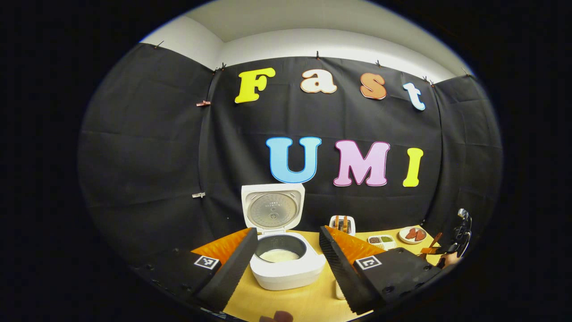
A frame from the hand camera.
The estimated distance from point column 334, row 246 to the white rice cooker near column 286, row 268 is 35.8cm.
The depth of point column 249, row 119 minus the depth of point column 334, row 246 comes out to 78.9cm.
The distance between the lens and point column 386, row 124 is 70.8cm.
From point column 249, row 119 to point column 300, row 107 it is 34.5cm.
